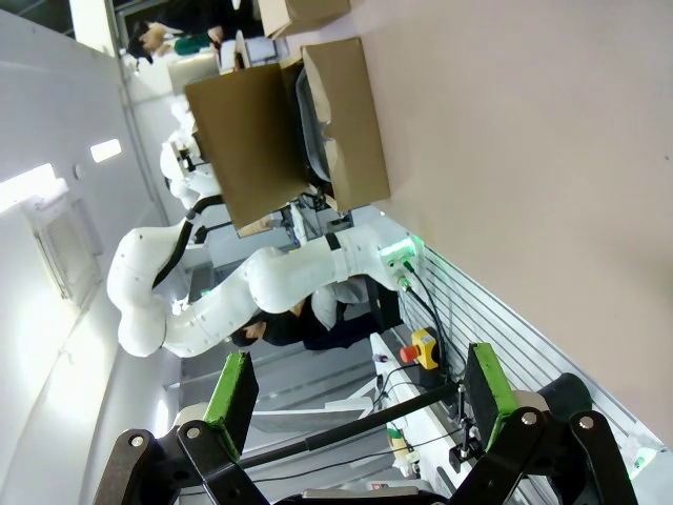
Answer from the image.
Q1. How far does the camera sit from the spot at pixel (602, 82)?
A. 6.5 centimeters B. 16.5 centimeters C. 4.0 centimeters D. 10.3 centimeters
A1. B. 16.5 centimeters

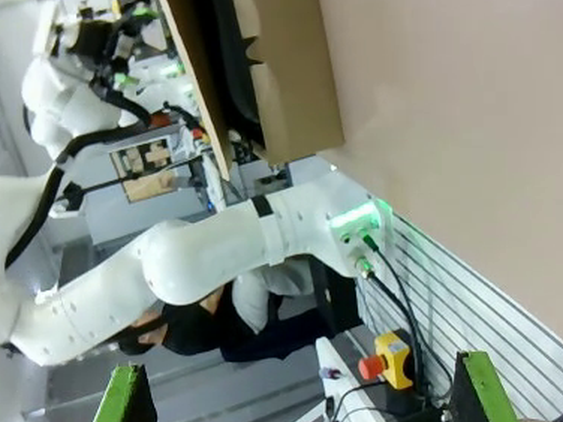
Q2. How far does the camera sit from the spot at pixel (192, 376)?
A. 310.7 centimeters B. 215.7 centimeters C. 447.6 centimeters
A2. C. 447.6 centimeters

